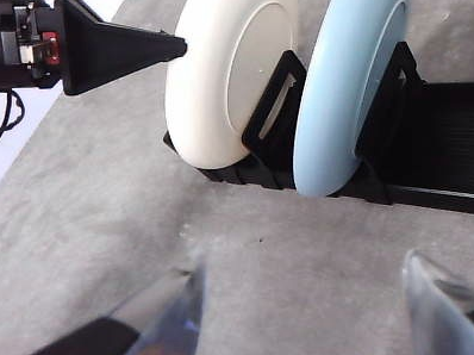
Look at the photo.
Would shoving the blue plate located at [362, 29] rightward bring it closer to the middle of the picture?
no
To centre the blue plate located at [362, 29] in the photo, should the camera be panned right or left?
right
